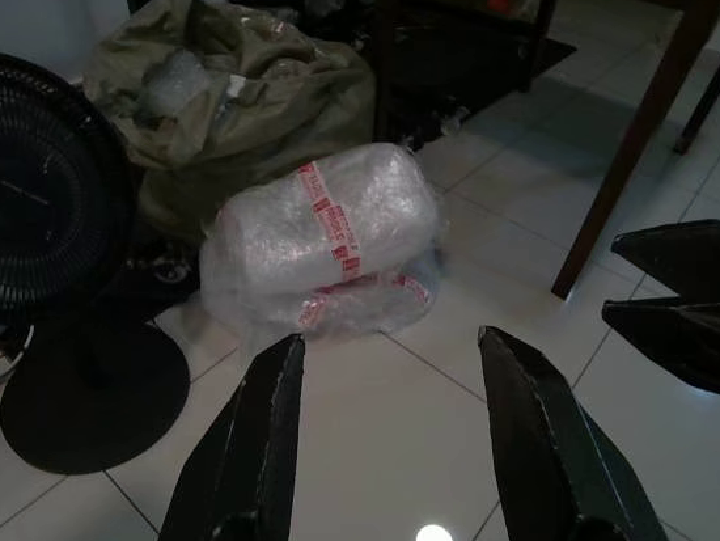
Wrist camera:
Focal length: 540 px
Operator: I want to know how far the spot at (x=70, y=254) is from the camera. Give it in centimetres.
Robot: roughly 69.0 centimetres
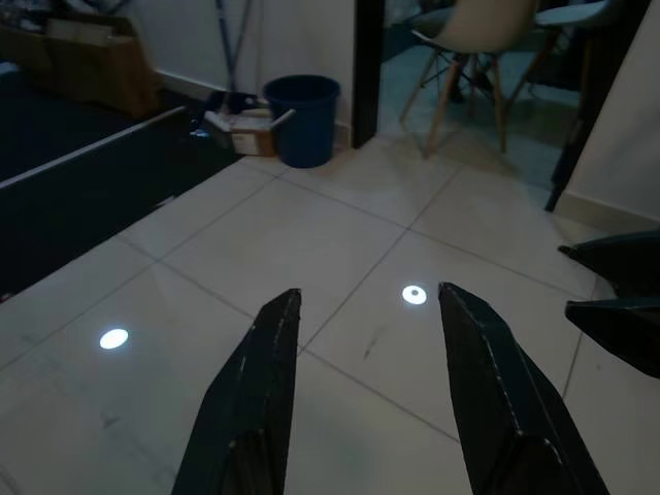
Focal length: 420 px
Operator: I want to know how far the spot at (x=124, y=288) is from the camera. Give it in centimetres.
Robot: roughly 118.3 centimetres
